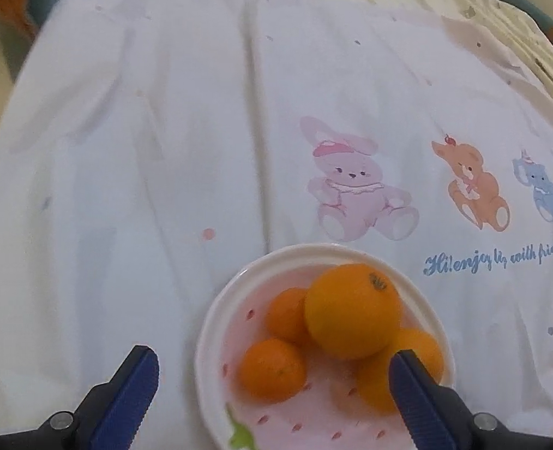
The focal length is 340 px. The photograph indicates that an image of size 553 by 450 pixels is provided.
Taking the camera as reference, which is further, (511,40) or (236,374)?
(511,40)

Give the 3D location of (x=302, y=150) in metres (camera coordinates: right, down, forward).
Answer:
(0.027, -0.077, 0.342)

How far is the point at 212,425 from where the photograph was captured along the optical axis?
0.175 metres

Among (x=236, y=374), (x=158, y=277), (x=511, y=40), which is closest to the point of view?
(x=236, y=374)

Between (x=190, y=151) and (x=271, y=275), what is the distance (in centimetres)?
14.6

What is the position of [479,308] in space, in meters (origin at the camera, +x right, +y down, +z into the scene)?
(0.196, 0.075, 0.273)

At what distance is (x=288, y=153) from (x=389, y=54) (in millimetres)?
328

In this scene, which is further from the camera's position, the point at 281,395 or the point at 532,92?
the point at 532,92

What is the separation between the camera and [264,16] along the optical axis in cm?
44.5

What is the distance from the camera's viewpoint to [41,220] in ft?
0.711

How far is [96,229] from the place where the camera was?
235 millimetres

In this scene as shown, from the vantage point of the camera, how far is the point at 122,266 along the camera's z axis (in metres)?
0.233

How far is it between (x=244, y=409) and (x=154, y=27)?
18.95 inches

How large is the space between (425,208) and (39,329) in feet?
1.189

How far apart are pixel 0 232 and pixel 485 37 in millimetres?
961

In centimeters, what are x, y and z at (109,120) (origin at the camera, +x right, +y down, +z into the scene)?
(-16.5, -10.8, 29.6)

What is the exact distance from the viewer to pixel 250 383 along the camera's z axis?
7.73 inches

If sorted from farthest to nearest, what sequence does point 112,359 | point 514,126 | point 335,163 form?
1. point 514,126
2. point 335,163
3. point 112,359

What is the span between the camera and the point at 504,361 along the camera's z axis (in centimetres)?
24.8

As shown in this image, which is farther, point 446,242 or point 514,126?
point 514,126

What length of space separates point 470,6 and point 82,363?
4.294 ft

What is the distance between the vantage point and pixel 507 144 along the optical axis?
434 mm

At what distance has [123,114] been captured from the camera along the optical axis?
31.1 centimetres
